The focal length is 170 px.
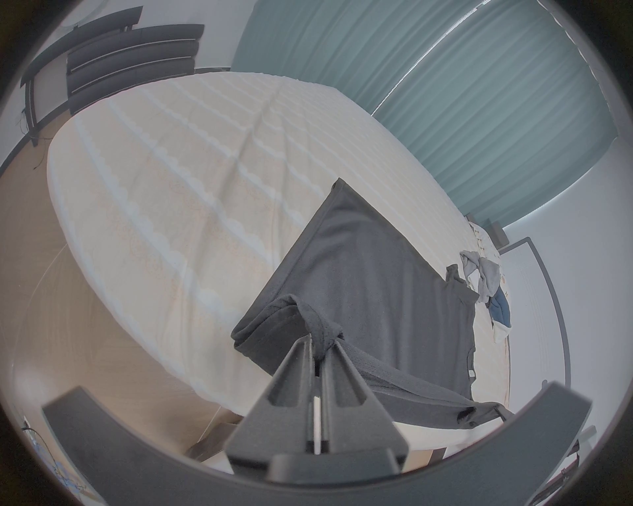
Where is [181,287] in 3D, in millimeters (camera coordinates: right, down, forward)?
(-119, 30, 127)

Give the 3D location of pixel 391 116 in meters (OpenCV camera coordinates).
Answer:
(0.649, -1.161, 1.125)

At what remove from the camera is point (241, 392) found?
0.388 feet

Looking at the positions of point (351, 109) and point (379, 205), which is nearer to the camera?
point (379, 205)

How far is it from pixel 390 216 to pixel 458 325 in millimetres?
333

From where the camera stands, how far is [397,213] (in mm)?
392

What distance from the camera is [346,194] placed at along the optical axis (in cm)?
29.0

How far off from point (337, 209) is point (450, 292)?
380 mm

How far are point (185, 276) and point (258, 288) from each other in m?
0.071

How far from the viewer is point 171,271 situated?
12.7 centimetres

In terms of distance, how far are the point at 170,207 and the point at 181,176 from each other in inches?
1.92

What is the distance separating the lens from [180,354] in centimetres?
10.8

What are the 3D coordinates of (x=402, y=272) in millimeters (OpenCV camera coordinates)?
(160, 36, 291)

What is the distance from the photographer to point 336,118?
513 millimetres

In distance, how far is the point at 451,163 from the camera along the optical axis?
45.28 inches

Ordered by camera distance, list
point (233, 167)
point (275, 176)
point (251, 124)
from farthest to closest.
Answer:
point (251, 124) → point (275, 176) → point (233, 167)

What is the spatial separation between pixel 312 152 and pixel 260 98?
240 millimetres

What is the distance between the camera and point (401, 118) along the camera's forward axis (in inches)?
43.52

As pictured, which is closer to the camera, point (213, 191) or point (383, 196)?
point (213, 191)

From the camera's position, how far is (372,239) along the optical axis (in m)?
0.283

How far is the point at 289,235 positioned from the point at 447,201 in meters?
1.187

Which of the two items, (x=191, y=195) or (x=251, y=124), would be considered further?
(x=251, y=124)

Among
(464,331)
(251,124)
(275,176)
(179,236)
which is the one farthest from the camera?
(464,331)
